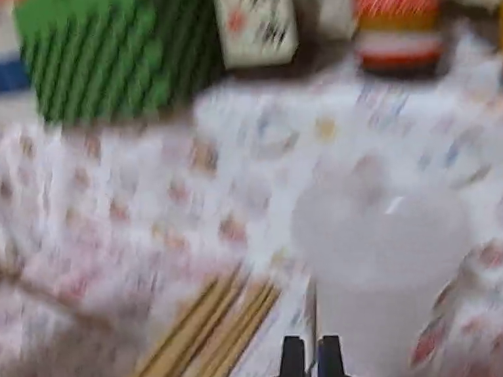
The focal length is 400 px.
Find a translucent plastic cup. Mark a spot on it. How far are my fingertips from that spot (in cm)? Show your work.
Where the fingertips would meet: pixel (312, 354), depth: about 12.9 cm
Translucent plastic cup: pixel (383, 249), depth: about 18.4 cm
Ahead = object depth - fingertip depth = 18.4 - 12.9 = 5.5 cm
Right of the fingertips: about 3.3 cm
Down from the fingertips: about -3.4 cm
Total distance = sqrt(ahead^2 + right^2 + down^2) = sqrt(5.5^2 + 3.3^2 + (-3.4)^2) = 7.3 cm
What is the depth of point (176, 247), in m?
0.38
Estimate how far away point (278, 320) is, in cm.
29.0
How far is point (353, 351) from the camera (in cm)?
22.4
